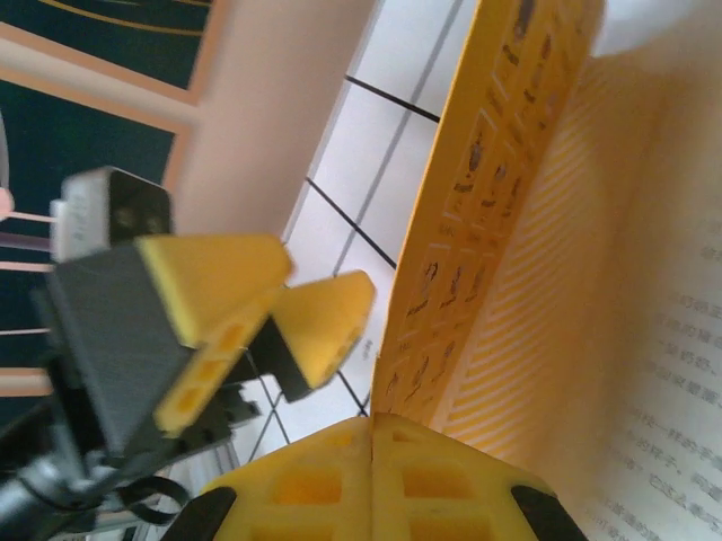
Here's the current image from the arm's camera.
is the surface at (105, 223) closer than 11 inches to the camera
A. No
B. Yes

B.

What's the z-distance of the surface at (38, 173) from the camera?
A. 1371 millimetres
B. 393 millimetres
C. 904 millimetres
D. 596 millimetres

B.

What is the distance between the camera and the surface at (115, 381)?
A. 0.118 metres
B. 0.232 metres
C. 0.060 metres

A.

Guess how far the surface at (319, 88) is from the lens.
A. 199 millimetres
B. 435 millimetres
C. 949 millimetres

B.

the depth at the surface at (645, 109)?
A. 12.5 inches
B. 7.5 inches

B.

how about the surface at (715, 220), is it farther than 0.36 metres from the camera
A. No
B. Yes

A.

